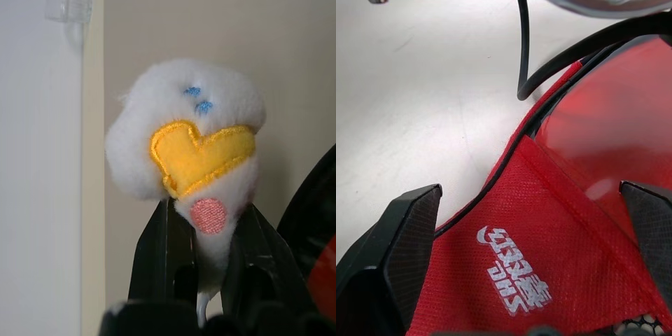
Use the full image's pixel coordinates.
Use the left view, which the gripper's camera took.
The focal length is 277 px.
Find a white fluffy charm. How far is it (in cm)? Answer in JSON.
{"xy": [187, 133], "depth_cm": 6.8}
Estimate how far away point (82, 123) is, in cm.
62.6
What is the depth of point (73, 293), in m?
0.573
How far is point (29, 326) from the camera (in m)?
0.538
